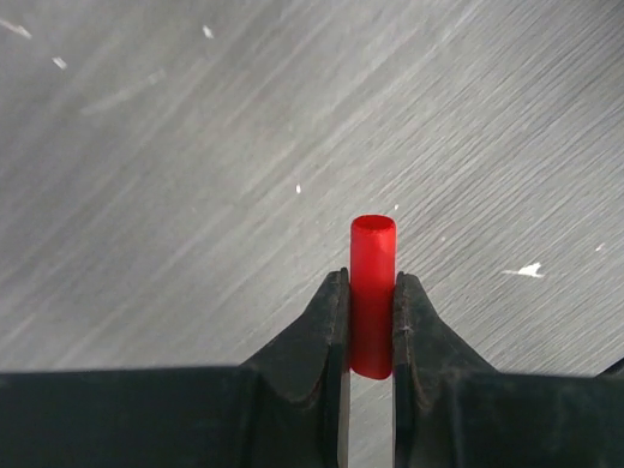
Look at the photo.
- the spot at (336,13) / the red cap at (373,241) distance: 11.5 cm
- which nearer the spot at (528,276) vs the red cap at (373,241): The red cap at (373,241)
- depth at the spot at (425,141): 22.2 cm
- estimated depth of the spot at (336,13): 19.6 cm
- sensor-to-spot at (513,37) distance: 20.1 cm
- lens-to-spot at (203,70) distance: 20.6 cm
